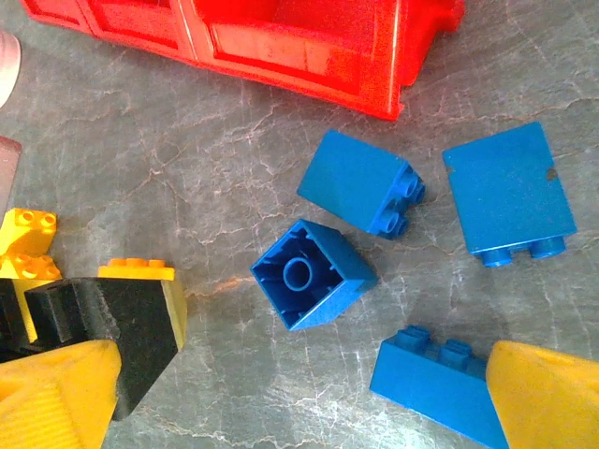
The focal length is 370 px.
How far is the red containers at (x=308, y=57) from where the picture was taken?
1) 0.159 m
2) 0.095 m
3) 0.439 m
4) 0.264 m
1
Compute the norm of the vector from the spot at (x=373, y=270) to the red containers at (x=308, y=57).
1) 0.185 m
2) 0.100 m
2
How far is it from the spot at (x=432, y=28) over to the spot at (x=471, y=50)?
0.020 m.
